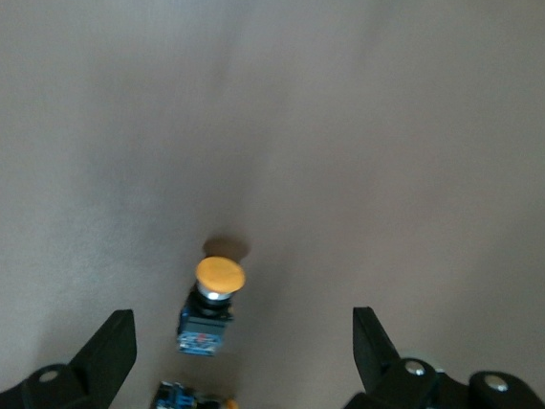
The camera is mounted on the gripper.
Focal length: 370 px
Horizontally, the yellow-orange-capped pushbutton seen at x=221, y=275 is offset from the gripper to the left.
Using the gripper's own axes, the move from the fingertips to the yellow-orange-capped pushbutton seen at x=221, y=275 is 2.5 cm to the left, 2.7 cm down and 12.0 cm forward.
